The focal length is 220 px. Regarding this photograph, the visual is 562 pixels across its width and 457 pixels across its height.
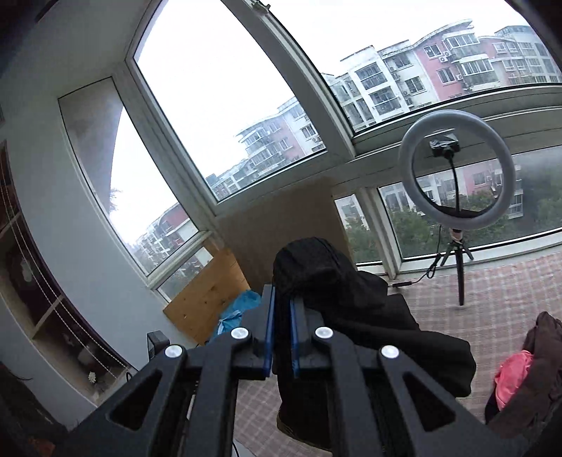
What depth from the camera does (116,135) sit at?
1.968ft

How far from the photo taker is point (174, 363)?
0.200 feet

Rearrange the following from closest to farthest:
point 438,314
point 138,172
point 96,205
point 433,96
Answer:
1. point 433,96
2. point 438,314
3. point 96,205
4. point 138,172

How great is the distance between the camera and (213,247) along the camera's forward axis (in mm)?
791

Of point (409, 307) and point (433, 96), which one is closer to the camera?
point (433, 96)

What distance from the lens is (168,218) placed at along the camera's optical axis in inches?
30.02

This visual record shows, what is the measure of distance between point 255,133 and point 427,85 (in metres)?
0.454

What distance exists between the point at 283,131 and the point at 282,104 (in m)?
0.073

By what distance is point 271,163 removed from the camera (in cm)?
58.2

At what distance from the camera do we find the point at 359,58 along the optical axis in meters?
0.336

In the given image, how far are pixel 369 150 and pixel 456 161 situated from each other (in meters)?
0.203

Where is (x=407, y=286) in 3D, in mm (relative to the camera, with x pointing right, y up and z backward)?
(326, -131, -476)

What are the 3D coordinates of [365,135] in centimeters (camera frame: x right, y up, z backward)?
(18.1, 21.3, -40.0)

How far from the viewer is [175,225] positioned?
78.1 cm

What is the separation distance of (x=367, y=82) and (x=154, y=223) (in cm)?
81.6

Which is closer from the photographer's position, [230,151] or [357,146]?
[357,146]

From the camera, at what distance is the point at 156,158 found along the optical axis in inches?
26.32

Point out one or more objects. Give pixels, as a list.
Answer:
- black garment [351, 309]
